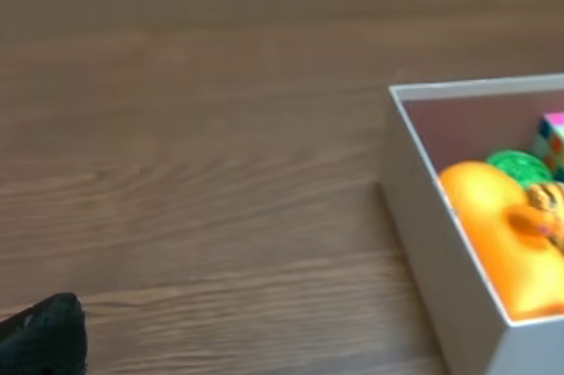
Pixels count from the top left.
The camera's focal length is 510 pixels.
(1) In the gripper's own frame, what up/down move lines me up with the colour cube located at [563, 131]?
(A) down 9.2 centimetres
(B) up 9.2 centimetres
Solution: (A) down 9.2 centimetres
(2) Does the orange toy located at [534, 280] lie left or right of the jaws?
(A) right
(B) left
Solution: (A) right
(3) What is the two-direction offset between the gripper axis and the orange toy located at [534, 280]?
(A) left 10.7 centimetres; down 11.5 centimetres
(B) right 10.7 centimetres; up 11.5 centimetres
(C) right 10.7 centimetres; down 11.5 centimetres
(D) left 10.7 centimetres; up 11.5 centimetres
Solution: (C) right 10.7 centimetres; down 11.5 centimetres
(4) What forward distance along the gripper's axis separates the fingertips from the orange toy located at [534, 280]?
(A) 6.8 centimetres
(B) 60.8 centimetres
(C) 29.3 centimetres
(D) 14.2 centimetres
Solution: (D) 14.2 centimetres
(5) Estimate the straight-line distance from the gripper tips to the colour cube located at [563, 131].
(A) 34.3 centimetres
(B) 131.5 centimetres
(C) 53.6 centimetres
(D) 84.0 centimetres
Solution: (A) 34.3 centimetres
